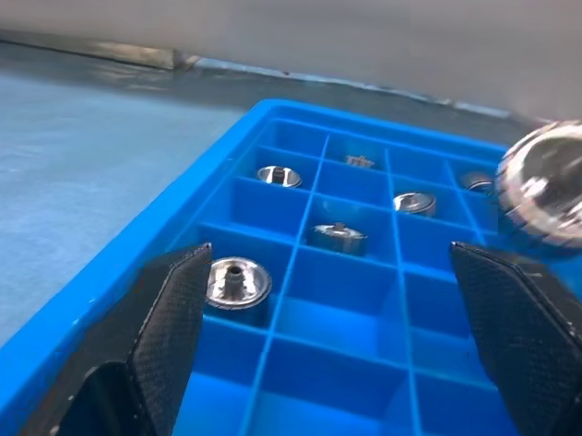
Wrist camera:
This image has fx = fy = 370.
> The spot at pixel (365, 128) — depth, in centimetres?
31.1 cm.
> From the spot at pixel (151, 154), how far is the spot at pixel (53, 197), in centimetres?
9.4 cm.
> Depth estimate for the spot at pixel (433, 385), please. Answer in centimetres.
12.4 cm.
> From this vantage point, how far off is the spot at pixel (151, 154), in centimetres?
31.6 cm.
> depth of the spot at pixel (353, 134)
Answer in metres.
0.313 m.
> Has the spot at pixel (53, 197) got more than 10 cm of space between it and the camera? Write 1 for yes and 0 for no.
1
